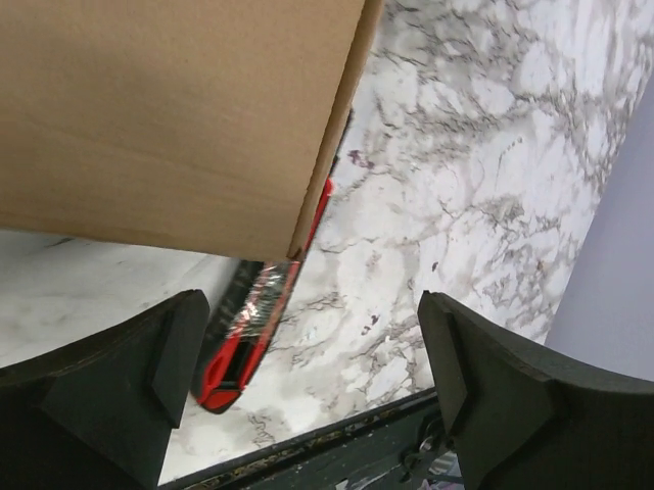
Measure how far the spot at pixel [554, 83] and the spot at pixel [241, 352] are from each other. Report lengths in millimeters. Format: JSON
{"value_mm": 397}
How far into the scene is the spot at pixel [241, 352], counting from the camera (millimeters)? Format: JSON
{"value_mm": 215}
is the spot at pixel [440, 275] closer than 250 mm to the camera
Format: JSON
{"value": false}
